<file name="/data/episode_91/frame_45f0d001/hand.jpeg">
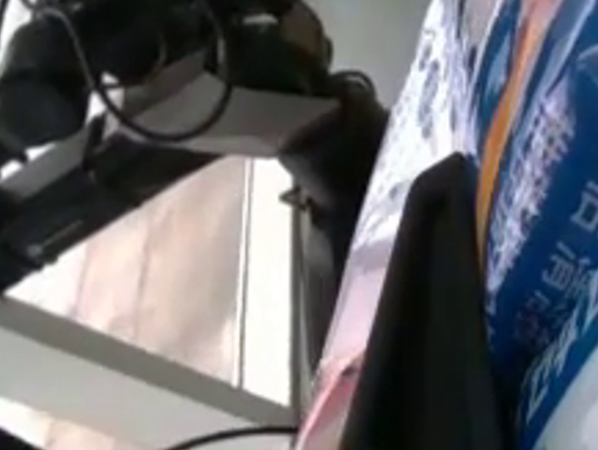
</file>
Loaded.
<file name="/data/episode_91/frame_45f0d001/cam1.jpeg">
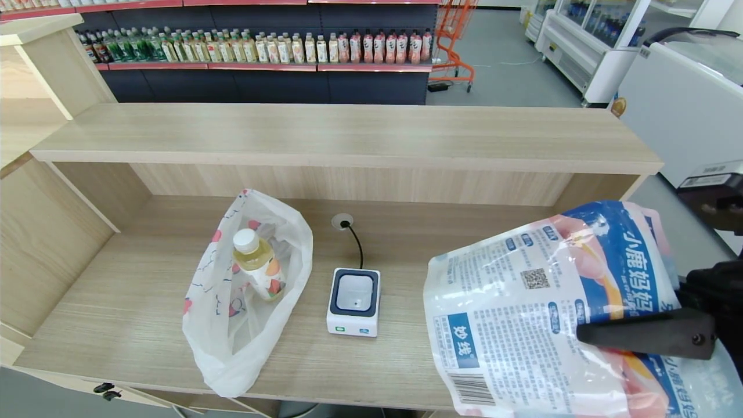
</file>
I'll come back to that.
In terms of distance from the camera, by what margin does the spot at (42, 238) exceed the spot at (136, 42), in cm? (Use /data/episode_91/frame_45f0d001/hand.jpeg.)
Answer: 9.9
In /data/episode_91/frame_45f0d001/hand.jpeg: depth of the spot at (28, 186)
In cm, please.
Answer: 62.1
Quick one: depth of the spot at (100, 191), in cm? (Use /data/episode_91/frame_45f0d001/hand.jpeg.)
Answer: 61.3
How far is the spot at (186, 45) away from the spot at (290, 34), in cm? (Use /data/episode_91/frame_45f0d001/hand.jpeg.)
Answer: 6.6
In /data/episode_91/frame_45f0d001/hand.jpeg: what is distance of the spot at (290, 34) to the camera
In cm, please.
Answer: 56.7
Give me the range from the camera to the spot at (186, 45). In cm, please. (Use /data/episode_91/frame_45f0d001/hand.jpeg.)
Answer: 54.6
